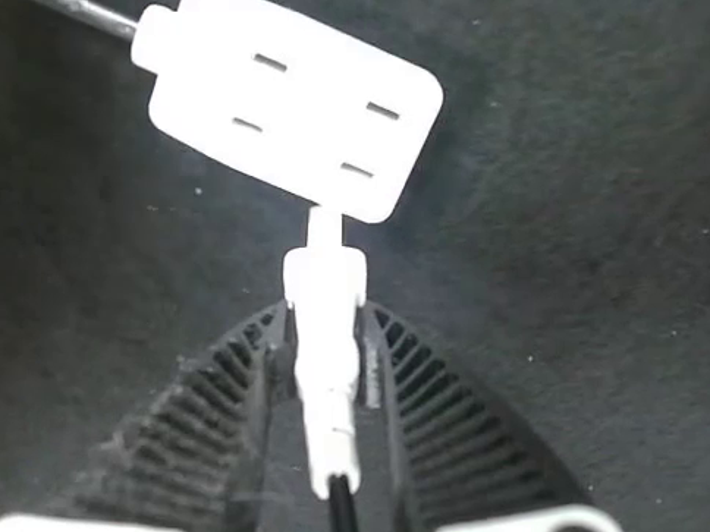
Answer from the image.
What distance separates the small white two-prong plug at pixel x=326, y=289 from the camera in mm? Just the number.
Answer:
123
Is the point at x=517, y=170 more distant from the camera than 80 millimeters?
Answer:
yes
Distance from camera: which is greater, the point at x=603, y=308 or the point at x=410, y=504?
Answer:
point at x=603, y=308
What's farther from the viewpoint: the point at x=606, y=62 or the point at x=553, y=523?
Answer:
point at x=606, y=62
What's the 3D distance the point at x=606, y=62 to the small white two-prong plug at pixel x=326, y=289 in mm? Just the number.
Answer:
72
I'm wondering how far the point at x=641, y=223 is from the point at x=389, y=251. [mm] Just the number.
Answer:
56
Is the gap between the camera and the point at x=389, y=251 smaller than 300 millimeters?
Answer:
yes
